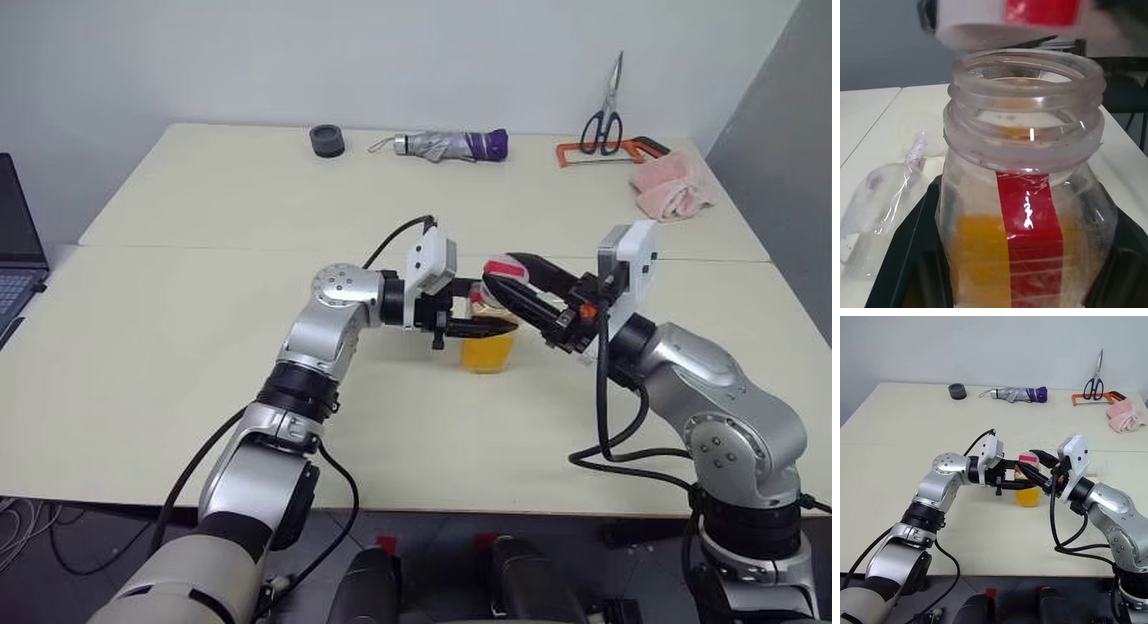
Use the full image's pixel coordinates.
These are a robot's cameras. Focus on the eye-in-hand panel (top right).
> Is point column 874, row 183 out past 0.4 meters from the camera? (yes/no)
No
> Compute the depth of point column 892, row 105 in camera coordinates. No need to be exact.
Approx. 50 centimeters
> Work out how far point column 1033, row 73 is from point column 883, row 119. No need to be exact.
Approx. 44 centimeters
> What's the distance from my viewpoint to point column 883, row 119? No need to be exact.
Approx. 46 centimeters
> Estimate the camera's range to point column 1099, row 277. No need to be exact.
Approx. 6 centimeters
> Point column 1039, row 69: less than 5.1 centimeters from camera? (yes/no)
No
